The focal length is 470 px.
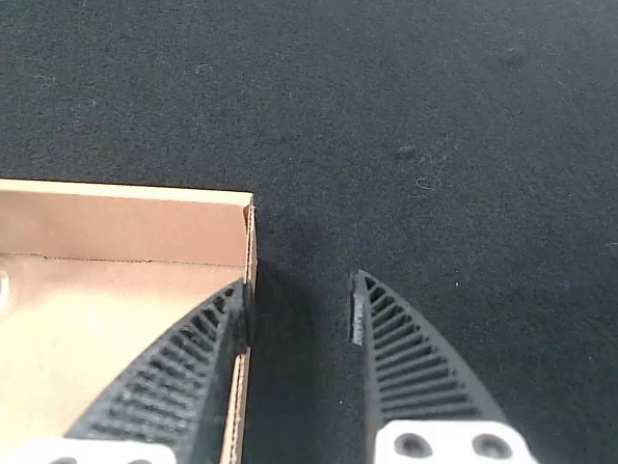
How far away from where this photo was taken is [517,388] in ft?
0.649

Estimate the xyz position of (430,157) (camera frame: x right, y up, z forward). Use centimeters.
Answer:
(6.7, 4.1, 26.1)

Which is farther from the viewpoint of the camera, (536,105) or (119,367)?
(536,105)

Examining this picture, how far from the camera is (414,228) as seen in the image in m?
0.237

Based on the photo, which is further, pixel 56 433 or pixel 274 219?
pixel 274 219

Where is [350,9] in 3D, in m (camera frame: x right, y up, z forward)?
(0.028, 0.153, 0.326)

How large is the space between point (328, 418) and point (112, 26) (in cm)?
28.2

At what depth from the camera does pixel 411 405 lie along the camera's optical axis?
0.097m

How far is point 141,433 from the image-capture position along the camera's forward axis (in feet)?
0.269

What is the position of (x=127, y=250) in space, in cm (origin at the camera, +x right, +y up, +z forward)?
(-8.4, -0.9, 21.7)

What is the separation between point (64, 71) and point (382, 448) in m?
0.300

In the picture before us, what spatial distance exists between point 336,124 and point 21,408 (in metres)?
0.206

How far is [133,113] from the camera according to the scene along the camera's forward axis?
10.84 inches

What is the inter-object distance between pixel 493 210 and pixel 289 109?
127 mm

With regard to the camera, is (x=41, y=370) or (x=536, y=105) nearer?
(x=41, y=370)

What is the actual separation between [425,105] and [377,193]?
0.071 metres

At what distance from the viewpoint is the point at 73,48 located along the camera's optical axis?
0.992 feet

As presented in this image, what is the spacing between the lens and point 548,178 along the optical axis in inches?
9.97

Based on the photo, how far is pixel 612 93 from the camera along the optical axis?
0.285 metres

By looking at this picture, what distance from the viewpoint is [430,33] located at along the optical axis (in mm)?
312

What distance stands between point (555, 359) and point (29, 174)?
27.3cm
